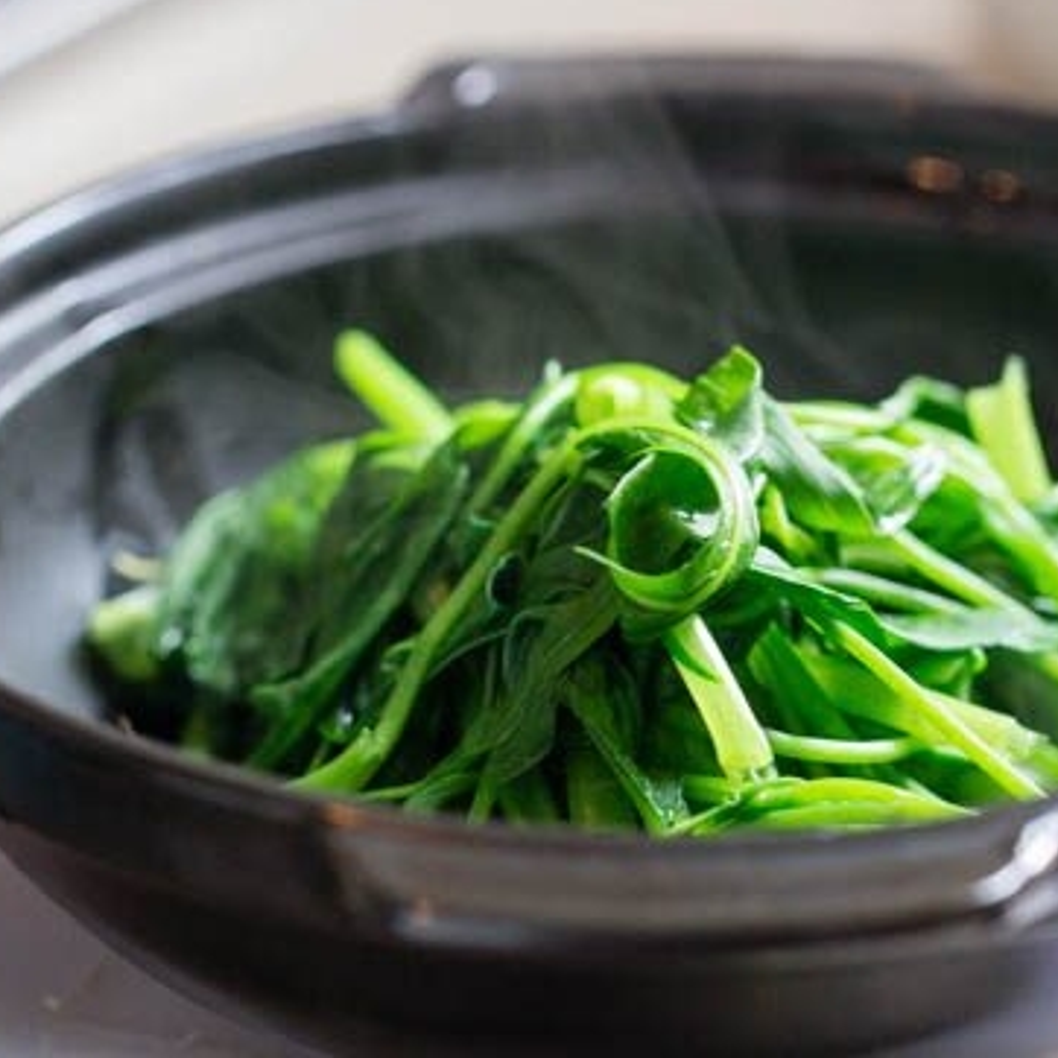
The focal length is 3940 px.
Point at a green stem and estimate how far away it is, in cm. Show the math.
Position in the image: (436, 638)
Endpoints: (334, 787), (571, 442)
Apparent size = sqrt((571 - 334)**2 + (787 - 442)**2) = 419 px
True size ~ 5.4 cm
Distance from the camera = focal length * true size / apparent size = 3940 * 5.4 / 419 = 50.8 cm
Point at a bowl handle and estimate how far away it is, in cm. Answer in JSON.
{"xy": [705, 887], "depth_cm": 42.0}
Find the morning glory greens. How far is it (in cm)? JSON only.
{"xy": [685, 603], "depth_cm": 48.5}
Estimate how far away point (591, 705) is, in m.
0.49
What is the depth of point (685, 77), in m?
0.65
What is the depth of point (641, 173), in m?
0.63
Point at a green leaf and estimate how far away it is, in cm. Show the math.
Position in the image: (358, 588)
Endpoints: (261, 767), (445, 445)
Apparent size = sqrt((445 - 261)**2 + (767 - 445)**2) = 371 px
True size ~ 5.1 cm
Distance from the camera = focal length * true size / apparent size = 3940 * 5.1 / 371 = 54.2 cm
